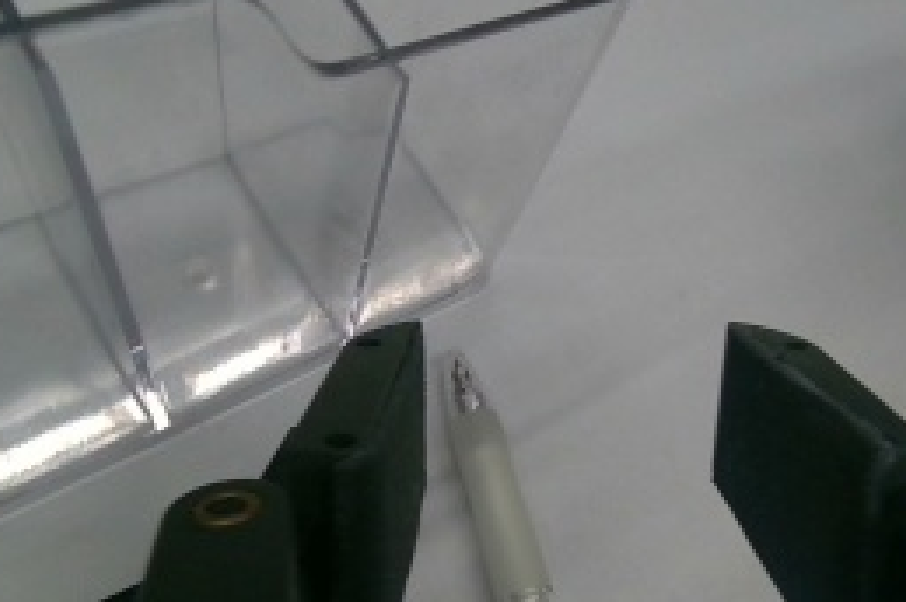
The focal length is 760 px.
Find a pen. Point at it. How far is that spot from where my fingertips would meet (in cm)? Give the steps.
Where the fingertips would meet: at (589, 392), depth ≈ 11.2 cm
Pen: at (515, 561), depth ≈ 15.5 cm
Forward = object depth − fingertip depth = 15.5 − 11.2 = 4.3 cm
Right of the fingertips ≈ -1.1 cm
Down from the fingertips ≈ 3.5 cm
Distance = √(forward² + right² + down²) = √(4.3² + (-1.1)² + 3.5²) = 5.7 cm
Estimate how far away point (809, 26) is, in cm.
27.3
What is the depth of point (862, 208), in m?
0.24
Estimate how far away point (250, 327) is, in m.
0.15
